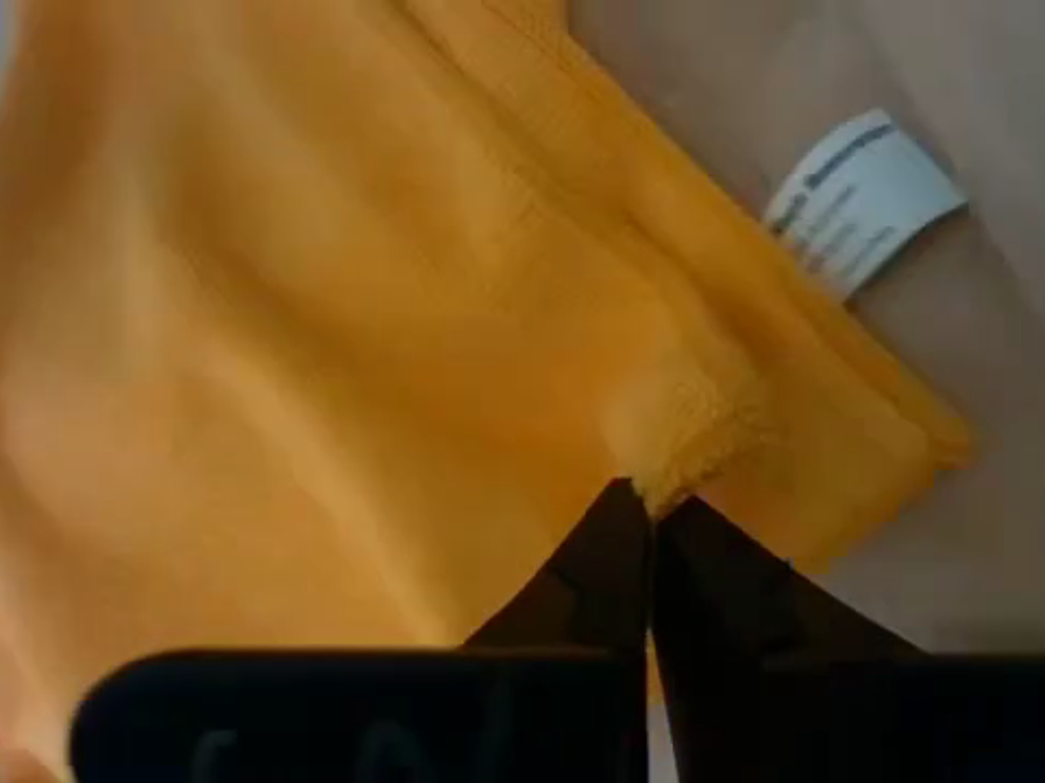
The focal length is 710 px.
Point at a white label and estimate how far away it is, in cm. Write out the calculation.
Position in the image: (869, 192)
Edge pixels: (813, 150), (899, 248)
Apparent size = √((899 - 813)² + (248 - 150)²) = 130 px
Real size ≈ 2.1 cm
Depth = focal length × real size / apparent size = 710 × 2.1 / 130 = 11.5 cm
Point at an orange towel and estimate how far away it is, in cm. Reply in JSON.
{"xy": [332, 290], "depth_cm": 15.0}
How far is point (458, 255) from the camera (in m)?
0.14
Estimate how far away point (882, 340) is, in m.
0.12
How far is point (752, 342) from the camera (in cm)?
11.9
